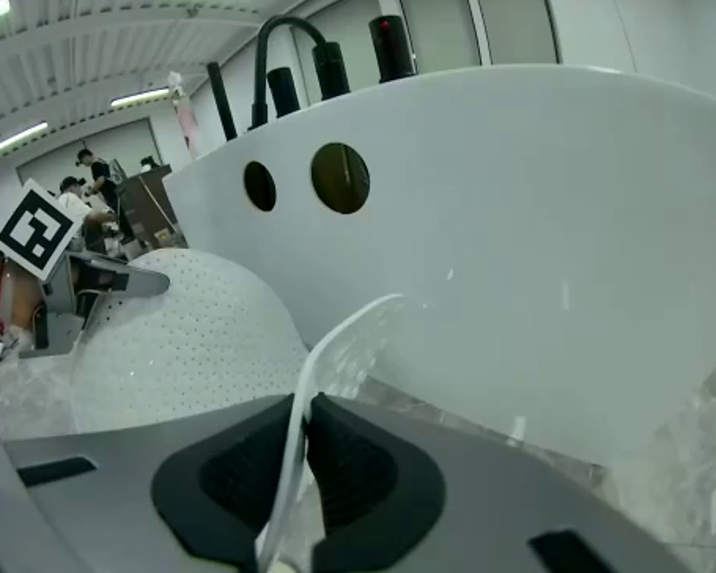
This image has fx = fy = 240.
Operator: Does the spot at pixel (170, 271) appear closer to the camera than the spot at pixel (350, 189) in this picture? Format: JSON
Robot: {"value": true}
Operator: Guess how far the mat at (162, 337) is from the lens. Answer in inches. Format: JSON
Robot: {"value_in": 8.6}
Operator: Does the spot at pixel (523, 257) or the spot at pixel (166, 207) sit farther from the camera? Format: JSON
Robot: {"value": "spot at pixel (166, 207)"}
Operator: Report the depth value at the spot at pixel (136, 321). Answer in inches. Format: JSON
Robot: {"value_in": 7.8}
